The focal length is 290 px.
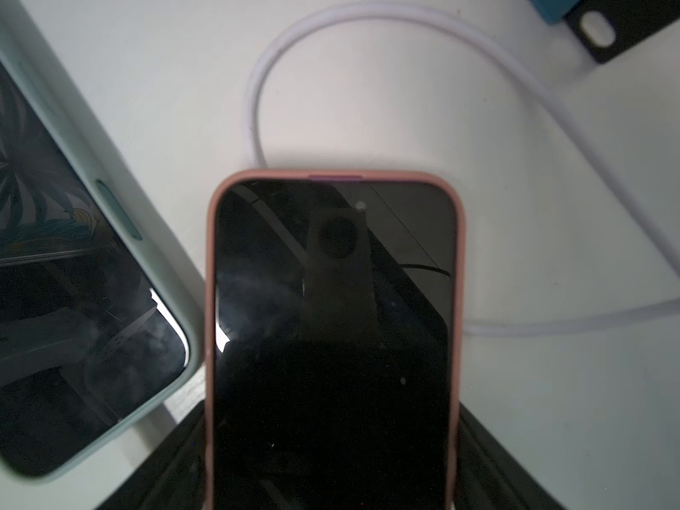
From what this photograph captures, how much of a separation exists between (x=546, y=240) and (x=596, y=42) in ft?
0.20

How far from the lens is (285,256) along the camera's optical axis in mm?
82

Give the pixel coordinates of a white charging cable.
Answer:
[261,79]

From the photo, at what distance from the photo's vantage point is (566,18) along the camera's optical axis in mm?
96

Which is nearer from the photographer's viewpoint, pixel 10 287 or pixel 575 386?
pixel 10 287

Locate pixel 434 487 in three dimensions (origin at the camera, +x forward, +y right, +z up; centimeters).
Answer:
(8.6, 2.7, -6.3)

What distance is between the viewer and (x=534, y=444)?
0.10 meters

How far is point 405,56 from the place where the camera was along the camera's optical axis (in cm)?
9.5

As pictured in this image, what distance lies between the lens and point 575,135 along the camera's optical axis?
100 mm

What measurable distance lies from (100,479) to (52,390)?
3.5cm

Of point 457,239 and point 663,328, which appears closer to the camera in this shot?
point 457,239

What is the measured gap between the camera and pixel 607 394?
0.342 ft

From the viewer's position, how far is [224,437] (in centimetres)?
8.3

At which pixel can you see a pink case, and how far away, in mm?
[455, 340], 85 mm

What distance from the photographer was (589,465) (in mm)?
105

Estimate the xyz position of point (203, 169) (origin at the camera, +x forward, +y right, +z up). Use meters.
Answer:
(0.093, -0.046, 0.027)

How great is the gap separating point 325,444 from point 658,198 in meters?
0.13

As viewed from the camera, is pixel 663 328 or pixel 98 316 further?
pixel 663 328

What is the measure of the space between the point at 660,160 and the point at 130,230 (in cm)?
17.6
